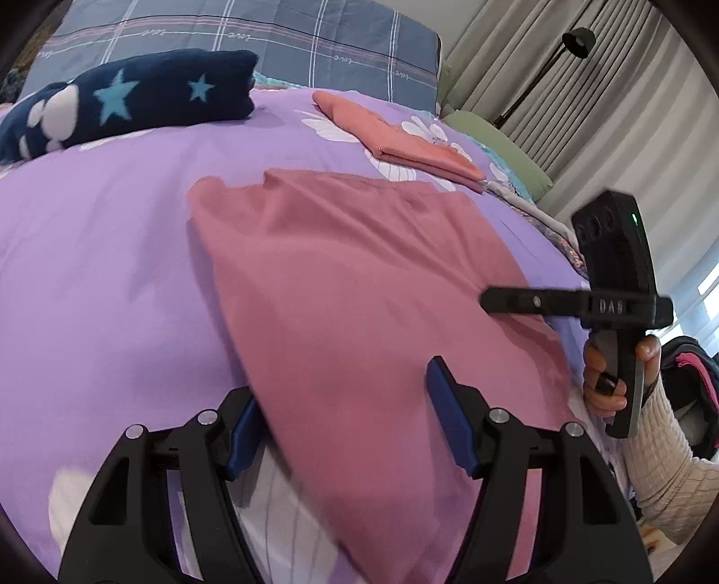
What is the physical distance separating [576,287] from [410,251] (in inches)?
11.54

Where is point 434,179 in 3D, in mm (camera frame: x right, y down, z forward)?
(86, -126, 281)

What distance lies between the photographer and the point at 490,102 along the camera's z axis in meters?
0.990

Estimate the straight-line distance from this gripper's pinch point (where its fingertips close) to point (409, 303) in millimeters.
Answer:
41

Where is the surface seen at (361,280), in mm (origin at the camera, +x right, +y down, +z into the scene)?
(2, -6, 132)

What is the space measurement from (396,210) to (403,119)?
49.6 centimetres

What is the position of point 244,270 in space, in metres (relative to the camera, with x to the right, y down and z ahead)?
(-0.046, -0.009, 0.106)

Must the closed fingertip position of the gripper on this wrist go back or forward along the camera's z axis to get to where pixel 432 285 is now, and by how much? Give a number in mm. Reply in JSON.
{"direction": "forward", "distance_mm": 26}

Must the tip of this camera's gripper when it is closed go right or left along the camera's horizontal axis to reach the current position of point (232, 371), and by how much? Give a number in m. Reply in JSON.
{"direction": "left", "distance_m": 0.047}

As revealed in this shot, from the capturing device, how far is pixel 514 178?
0.745m

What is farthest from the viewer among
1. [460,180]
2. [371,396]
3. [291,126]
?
[460,180]

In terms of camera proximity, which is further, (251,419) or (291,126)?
(291,126)

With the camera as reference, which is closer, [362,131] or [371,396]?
[371,396]

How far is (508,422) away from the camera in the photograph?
67 mm

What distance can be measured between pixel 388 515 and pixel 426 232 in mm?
167

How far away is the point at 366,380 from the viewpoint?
103 mm

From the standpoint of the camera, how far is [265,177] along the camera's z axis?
153 millimetres

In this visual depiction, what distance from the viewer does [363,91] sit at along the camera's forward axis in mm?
752

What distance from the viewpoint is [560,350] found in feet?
0.547

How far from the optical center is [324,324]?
108 mm

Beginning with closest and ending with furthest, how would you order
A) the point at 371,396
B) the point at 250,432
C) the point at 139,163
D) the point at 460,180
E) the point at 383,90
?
the point at 250,432 → the point at 371,396 → the point at 139,163 → the point at 460,180 → the point at 383,90

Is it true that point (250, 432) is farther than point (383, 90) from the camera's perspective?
No

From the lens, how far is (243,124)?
0.206m

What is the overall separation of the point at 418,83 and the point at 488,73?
1.626ft

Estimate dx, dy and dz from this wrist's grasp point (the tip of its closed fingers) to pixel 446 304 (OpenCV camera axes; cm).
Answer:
(5.1, -2.8, 2.2)

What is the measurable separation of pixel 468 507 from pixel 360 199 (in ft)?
0.595

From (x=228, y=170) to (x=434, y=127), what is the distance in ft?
2.146
